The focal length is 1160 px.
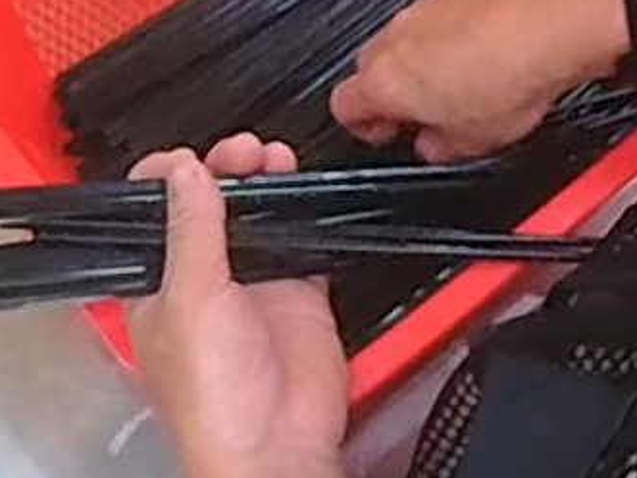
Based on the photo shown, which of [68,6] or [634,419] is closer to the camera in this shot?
[634,419]

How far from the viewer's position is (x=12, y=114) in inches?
22.48

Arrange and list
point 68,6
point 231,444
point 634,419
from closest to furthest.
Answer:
1. point 634,419
2. point 231,444
3. point 68,6

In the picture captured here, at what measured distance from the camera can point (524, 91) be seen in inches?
18.33

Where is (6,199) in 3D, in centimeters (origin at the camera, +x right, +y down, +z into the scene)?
(-11.2, -1.4, 42.3)

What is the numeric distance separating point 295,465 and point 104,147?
0.790 ft

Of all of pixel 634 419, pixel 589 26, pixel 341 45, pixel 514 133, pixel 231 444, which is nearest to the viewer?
pixel 634 419

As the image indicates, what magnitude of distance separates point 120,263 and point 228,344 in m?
0.059

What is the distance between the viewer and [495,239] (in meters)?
0.463

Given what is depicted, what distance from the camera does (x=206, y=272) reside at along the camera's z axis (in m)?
0.414

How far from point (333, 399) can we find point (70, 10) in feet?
0.831

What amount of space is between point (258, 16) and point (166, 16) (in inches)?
1.90

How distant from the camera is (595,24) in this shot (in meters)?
0.439

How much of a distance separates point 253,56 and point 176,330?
242 millimetres

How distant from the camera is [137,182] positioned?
0.441 m

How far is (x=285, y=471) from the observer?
1.301 feet

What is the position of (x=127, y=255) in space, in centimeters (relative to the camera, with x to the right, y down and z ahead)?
(-7.1, 0.6, 43.4)

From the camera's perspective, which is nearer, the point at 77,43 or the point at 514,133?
the point at 514,133

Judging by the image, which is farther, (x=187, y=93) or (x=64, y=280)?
(x=187, y=93)

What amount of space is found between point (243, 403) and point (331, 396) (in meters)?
0.043

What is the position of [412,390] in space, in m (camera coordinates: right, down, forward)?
(0.045, 0.072, 0.554)

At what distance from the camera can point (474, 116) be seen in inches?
19.19

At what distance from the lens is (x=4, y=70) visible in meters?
0.574
